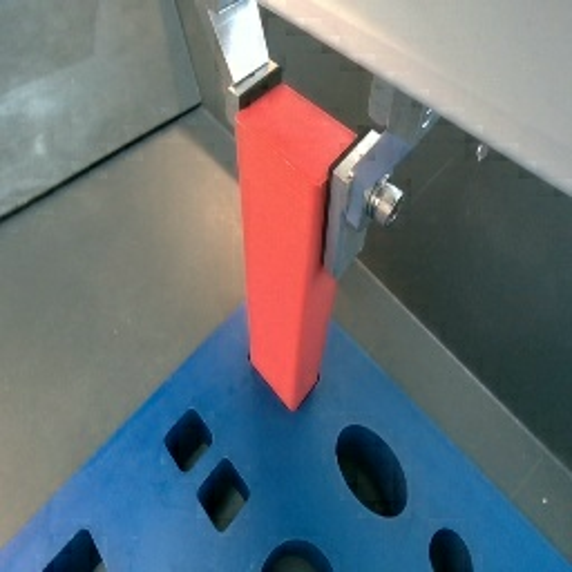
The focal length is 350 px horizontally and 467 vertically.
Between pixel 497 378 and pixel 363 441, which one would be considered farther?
pixel 497 378

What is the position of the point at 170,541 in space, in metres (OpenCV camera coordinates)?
(-0.058, 0.102, 0.184)

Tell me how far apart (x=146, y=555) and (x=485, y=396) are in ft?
0.854

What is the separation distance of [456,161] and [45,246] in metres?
0.373

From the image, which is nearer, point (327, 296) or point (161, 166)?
point (327, 296)

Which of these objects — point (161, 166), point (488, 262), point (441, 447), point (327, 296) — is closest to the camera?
point (327, 296)

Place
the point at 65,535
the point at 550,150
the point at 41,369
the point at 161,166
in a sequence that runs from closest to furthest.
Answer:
1. the point at 550,150
2. the point at 65,535
3. the point at 41,369
4. the point at 161,166

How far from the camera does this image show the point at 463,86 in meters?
0.070

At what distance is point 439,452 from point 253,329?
0.411 feet

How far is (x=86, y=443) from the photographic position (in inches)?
10.04

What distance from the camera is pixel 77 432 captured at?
0.848 feet

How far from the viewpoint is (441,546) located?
0.202 m

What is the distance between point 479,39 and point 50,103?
17.20 inches

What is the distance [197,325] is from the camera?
303mm

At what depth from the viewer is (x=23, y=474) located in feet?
0.800

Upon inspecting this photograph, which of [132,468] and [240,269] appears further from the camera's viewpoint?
[240,269]

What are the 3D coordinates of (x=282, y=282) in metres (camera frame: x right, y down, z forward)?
(0.001, -0.001, 0.149)

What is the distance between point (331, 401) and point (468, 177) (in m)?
0.159

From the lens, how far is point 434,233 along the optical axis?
0.927 feet

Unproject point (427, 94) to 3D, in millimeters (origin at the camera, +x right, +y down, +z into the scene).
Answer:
(32, -31, 76)

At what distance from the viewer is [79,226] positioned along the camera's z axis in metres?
0.353

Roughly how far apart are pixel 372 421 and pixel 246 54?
0.171 meters

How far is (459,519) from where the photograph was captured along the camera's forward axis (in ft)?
0.631
